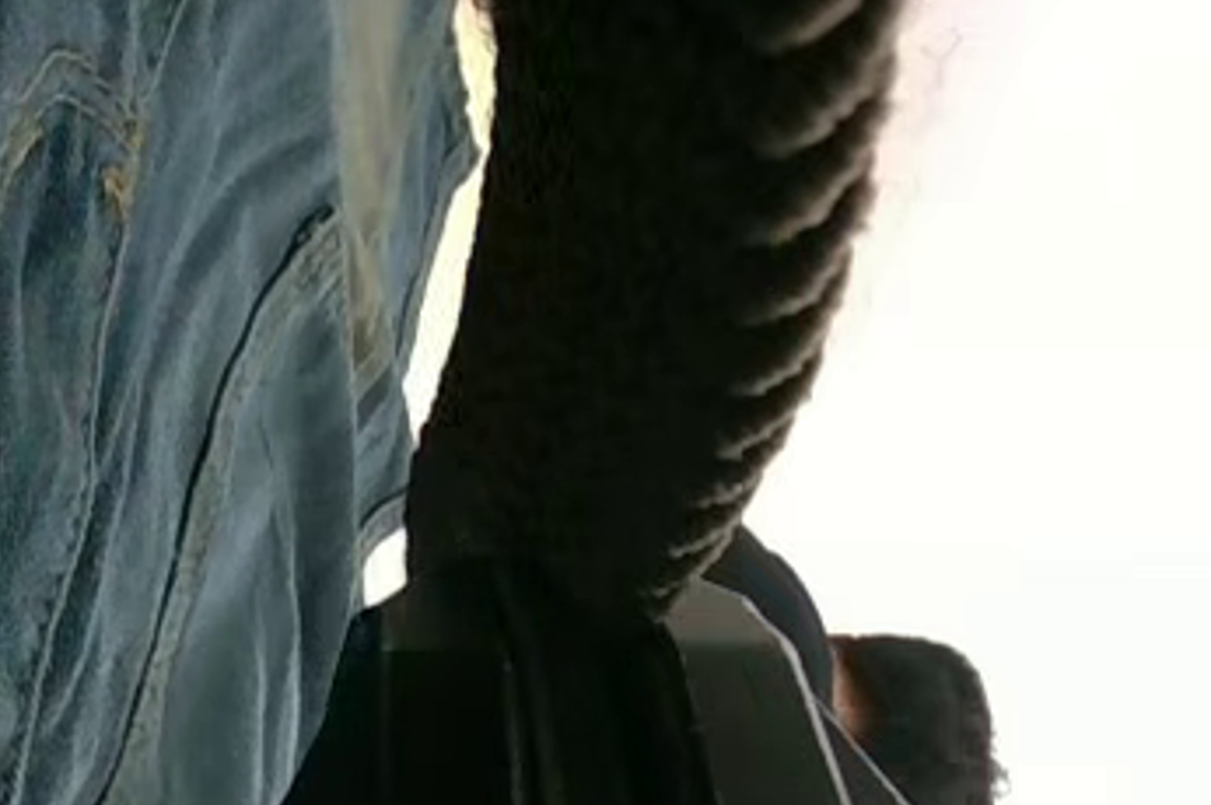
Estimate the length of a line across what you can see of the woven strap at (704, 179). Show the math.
True size ~ 1.8 cm
Endpoints: (493, 167), (874, 189)
Size in the image = sqrt((874 - 493)**2 + (189 - 167)**2) = 382 px
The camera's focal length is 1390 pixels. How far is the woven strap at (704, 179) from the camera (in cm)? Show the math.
Depth = focal length * true size / size in the image = 1390 * 1.8 / 382 = 6.5 cm
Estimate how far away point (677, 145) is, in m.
0.062
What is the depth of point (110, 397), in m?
0.201
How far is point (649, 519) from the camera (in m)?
0.074
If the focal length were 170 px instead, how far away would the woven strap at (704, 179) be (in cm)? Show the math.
Depth = focal length * true size / size in the image = 170 * 1.8 / 382 = 0.8 cm
